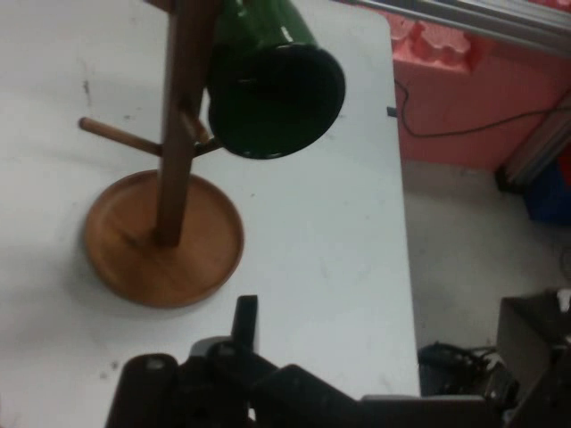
Operator: Where in the image do you see a green mug, and how far from the camera (in meters)?
Robot: [272, 88], 0.406 m
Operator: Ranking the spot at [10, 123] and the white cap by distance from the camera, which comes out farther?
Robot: I'd need a view that shows the white cap, and this one doesn't.
Operator: Say the depth of the spot at [377, 348].
Robot: 0.530 m, roughly.
